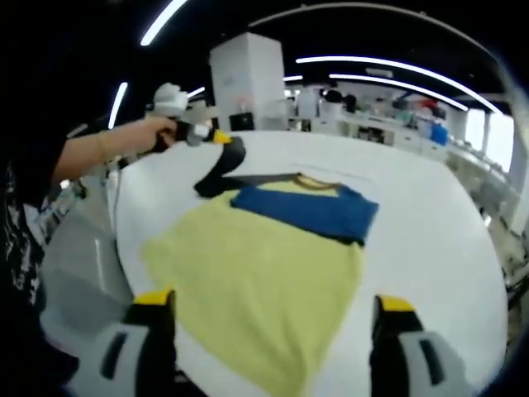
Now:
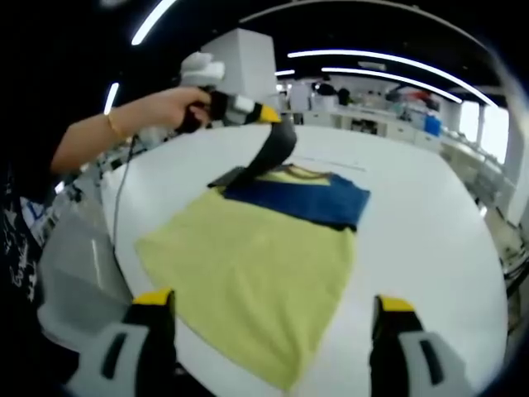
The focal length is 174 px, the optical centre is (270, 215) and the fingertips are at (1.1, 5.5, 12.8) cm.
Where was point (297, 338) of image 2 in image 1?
[302, 351]
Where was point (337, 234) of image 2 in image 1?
[344, 248]
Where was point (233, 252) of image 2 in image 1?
[238, 262]
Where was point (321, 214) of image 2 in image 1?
[329, 227]
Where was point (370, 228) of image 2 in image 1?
[378, 241]
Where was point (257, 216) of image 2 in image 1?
[264, 226]
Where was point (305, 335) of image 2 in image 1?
[310, 349]
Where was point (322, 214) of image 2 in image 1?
[330, 227]
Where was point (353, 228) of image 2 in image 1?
[360, 243]
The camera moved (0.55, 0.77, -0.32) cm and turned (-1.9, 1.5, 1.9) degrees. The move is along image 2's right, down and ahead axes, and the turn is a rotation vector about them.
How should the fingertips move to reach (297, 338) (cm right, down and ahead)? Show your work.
Match in image 1: (302, 351)
Lens distortion: too large to triangulate
Depth: about 14.9 cm
Right of the camera: about 2.8 cm
Down from the camera: about 13.0 cm
Offset = (right, down, depth) - fingertips = (2.8, 13.0, 14.9) - (1.1, 5.5, 12.8) = (1.7, 7.5, 2.1) cm
If I closed now, would that point be between the fingertips? no
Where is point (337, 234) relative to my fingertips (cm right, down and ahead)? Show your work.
Match in image 1: (344, 248)
Lens distortion: small
With the camera's turn undone = (344, 248) rotated by (1.9, -1.5, -1.9) degrees = (339, 239)
Parallax in y = 239 - 234 = 5 px, too small to triangulate
Depth: about 26.4 cm
Right of the camera: about 10.8 cm
Down from the camera: about 3.1 cm
Offset = (right, down, depth) - fingertips = (10.8, 3.1, 26.4) - (1.1, 5.5, 12.8) = (9.7, -2.4, 13.6) cm
If I closed now, would that point be between the fingertips? no
